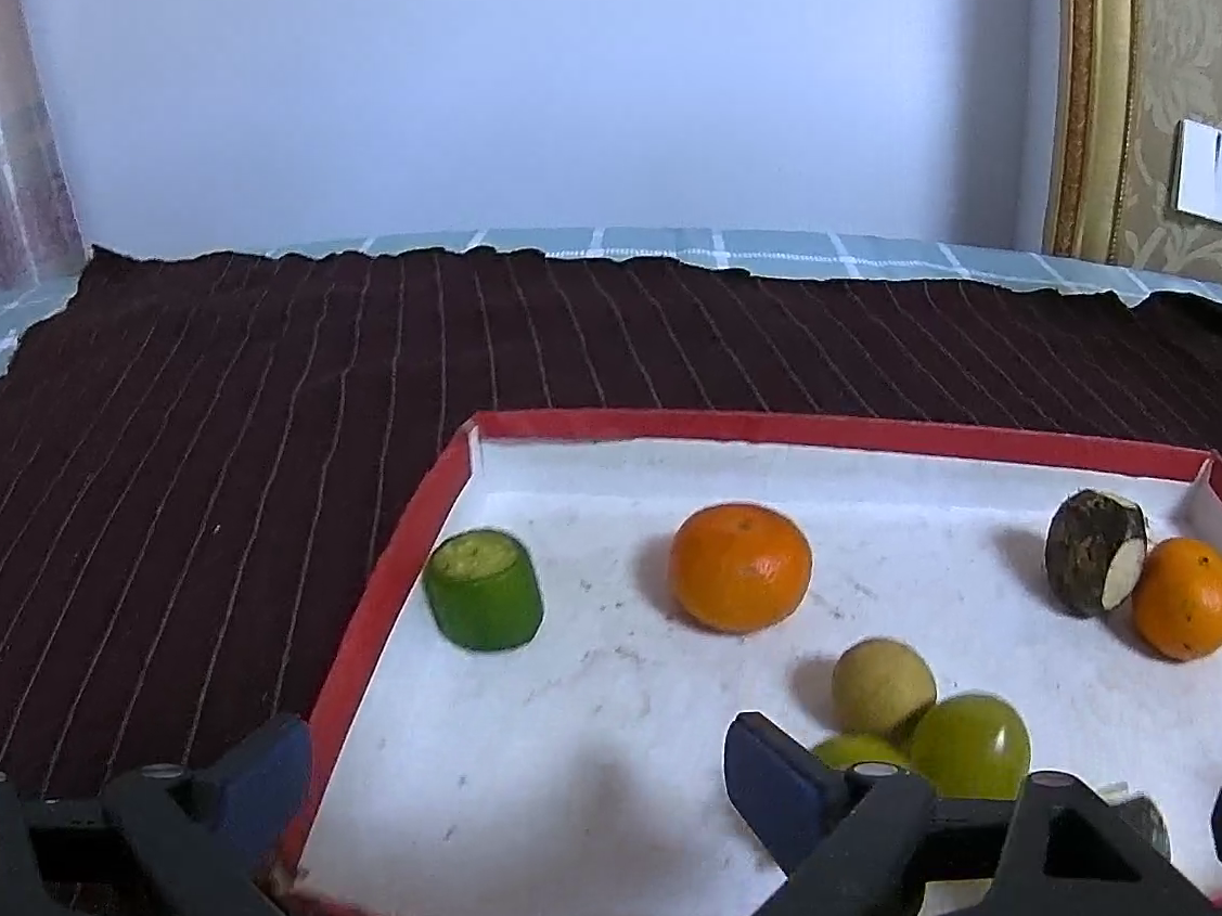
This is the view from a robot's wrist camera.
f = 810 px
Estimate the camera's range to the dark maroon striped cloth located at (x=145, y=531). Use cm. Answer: 31.5 centimeters.
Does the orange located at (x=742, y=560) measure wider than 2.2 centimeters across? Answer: Yep.
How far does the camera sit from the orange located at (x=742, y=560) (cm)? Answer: 23.2 centimeters.
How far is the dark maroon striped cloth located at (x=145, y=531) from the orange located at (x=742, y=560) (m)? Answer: 0.237 meters.
